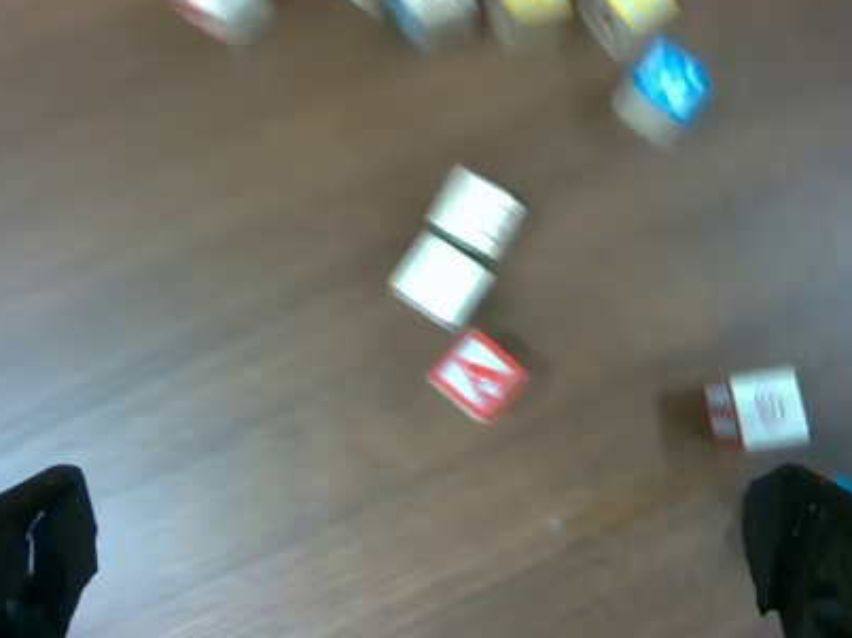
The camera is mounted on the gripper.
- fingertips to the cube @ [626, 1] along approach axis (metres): 0.285
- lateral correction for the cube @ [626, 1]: right
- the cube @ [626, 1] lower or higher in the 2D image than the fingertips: higher
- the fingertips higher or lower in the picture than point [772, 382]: lower
